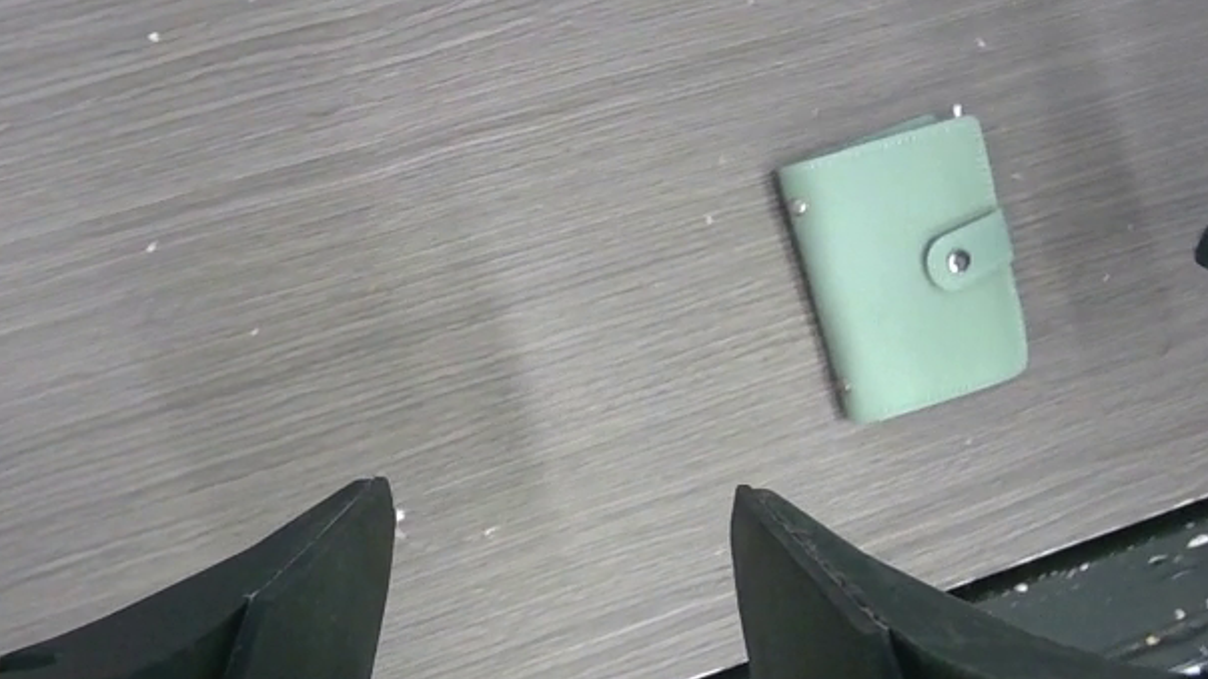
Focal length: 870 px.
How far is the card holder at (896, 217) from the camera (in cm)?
33.5
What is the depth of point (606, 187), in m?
0.328
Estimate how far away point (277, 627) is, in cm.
9.3
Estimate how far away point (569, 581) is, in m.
0.334
